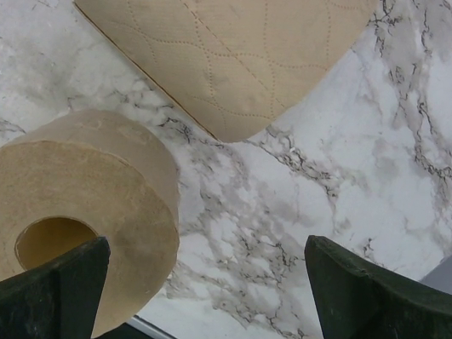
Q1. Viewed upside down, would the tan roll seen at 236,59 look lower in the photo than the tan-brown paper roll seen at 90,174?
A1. yes

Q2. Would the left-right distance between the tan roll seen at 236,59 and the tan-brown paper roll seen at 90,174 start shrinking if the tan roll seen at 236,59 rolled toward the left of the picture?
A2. yes

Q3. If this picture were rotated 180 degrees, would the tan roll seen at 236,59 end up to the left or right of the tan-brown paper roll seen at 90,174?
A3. left

